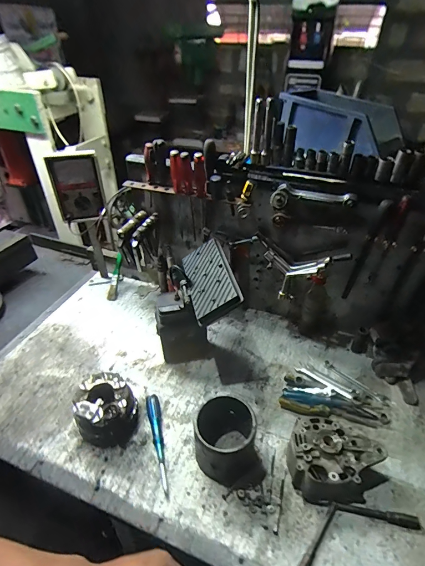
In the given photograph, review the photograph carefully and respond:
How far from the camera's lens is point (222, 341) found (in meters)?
0.885

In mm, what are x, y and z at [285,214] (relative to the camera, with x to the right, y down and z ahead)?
(162, -152, 739)

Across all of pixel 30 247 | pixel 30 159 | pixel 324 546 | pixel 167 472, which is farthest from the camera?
pixel 30 159

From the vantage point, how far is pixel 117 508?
584 mm

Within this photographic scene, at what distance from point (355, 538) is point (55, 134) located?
136.5 centimetres

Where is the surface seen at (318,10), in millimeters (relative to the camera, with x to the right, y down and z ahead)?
(712, -1837, 2237)

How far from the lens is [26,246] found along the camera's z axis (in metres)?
1.070

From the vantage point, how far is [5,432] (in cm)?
68.9

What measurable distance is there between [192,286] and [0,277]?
2.306 feet

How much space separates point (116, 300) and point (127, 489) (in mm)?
541

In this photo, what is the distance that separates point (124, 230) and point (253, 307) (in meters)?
0.423

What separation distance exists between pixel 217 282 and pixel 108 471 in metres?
0.421

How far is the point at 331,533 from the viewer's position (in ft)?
1.798

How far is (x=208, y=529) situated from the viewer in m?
0.557

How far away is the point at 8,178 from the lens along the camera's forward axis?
146.9 cm

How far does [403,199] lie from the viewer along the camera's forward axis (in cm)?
61.8

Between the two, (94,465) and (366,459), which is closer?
(366,459)

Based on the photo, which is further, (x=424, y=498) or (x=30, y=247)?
(x=30, y=247)

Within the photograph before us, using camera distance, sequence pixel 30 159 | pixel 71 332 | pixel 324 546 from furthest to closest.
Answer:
pixel 30 159, pixel 71 332, pixel 324 546

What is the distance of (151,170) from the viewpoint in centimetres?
79.4

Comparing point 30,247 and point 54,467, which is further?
point 30,247

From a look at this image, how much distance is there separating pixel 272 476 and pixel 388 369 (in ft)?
1.223

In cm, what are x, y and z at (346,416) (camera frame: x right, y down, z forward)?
(28.6, 28.5, 70.9)
